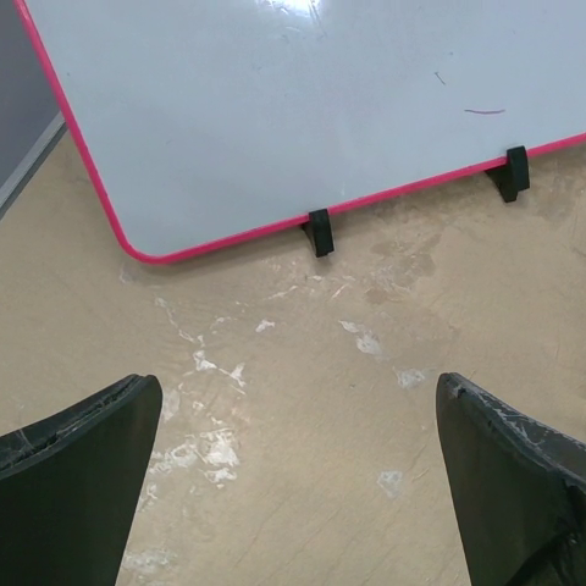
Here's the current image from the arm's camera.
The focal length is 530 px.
To line up sideways with the whiteboard @ (x=263, y=110), should the gripper move to the left or to the right?
=> left
If the gripper were moved 0.52 m forward, would its fingertips pass beyond the whiteboard @ (x=263, y=110)?
=> yes
